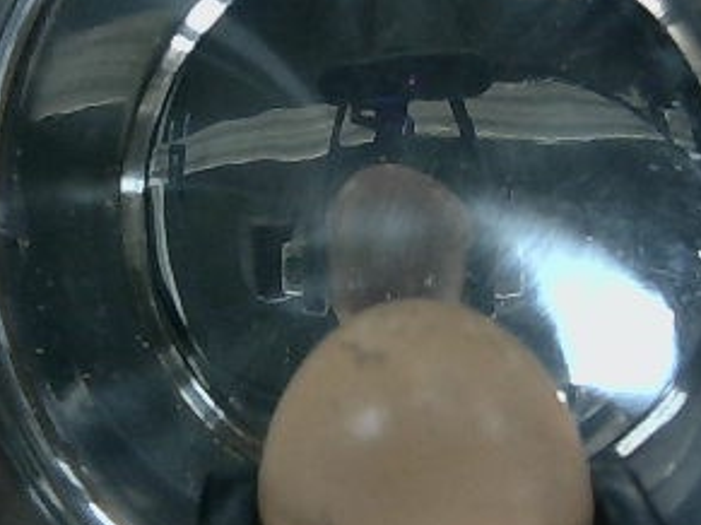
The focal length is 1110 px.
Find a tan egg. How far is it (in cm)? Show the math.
Location: (425, 463)
Endpoints: (261, 505), (591, 505)
Apparent size = 591 - 261 = 330 px
Actual size: about 4.2 cm
Depth = focal length * actual size / apparent size = 1110 * 4.2 / 330 = 14.1 cm
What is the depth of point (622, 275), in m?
0.249
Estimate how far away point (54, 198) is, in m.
0.241
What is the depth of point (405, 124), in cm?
25.0
